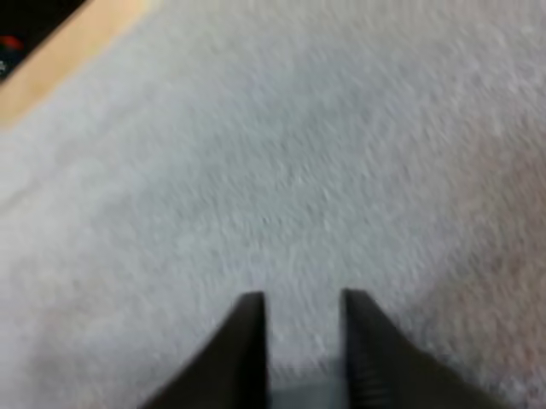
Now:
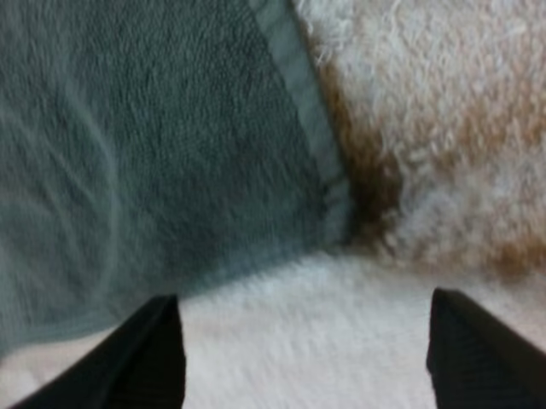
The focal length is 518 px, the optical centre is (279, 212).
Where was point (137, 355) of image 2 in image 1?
on the gripper
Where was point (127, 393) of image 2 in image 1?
on the gripper
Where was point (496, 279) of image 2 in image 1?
out of view
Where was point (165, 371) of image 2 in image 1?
on the gripper
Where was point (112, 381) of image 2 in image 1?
on the gripper
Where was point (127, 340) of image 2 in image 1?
on the gripper
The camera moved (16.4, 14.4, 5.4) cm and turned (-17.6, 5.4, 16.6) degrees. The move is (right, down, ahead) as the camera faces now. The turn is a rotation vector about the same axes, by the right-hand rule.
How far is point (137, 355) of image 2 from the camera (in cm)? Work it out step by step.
In image 1: it moves with the camera, so can't triangulate
Estimated depth ≈ 8.8 cm
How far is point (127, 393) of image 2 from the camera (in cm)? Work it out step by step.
In image 1: it moves with the camera, so can't triangulate
Estimated depth ≈ 8.3 cm
